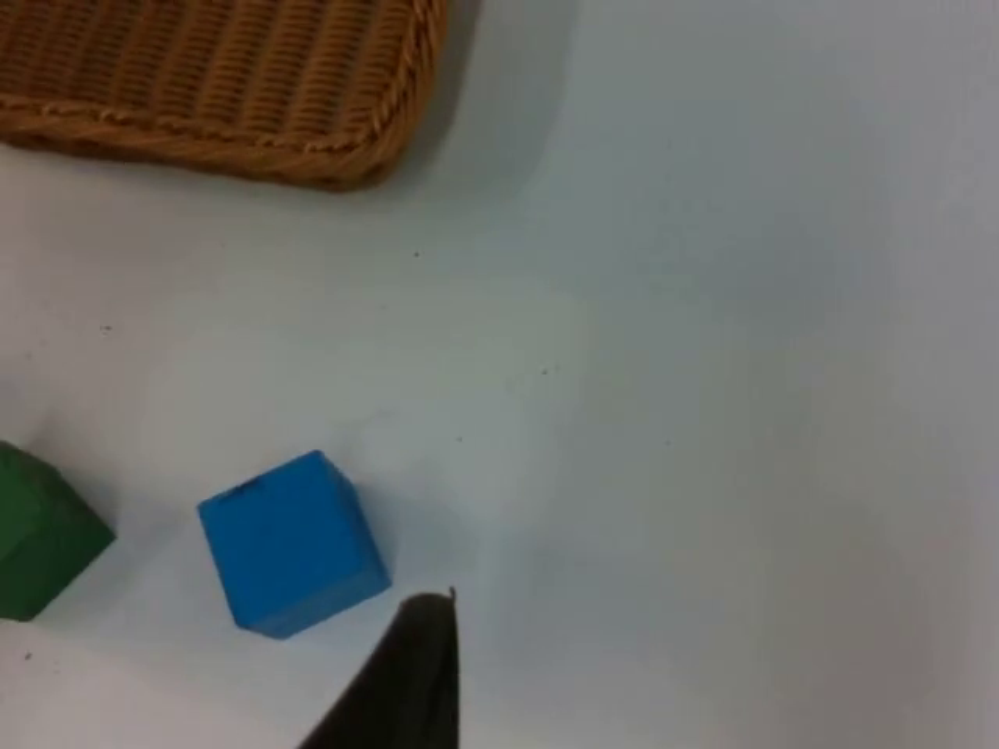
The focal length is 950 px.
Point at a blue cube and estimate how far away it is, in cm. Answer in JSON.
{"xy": [289, 537], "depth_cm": 34.5}
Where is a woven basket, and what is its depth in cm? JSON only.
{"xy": [303, 92], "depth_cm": 45.9}
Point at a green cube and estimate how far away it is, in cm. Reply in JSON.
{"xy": [53, 534], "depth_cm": 36.9}
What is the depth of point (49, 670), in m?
0.388
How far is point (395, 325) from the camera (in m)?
0.424
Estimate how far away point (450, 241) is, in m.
0.436
